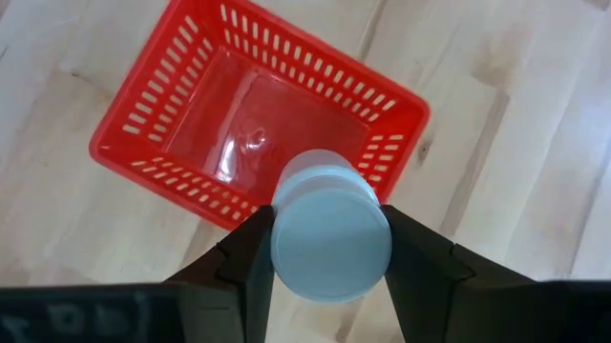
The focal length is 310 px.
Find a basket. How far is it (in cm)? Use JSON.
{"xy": [242, 95], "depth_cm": 21.7}
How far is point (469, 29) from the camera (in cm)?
23.4
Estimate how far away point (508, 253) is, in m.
0.236
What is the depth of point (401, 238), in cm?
8.6
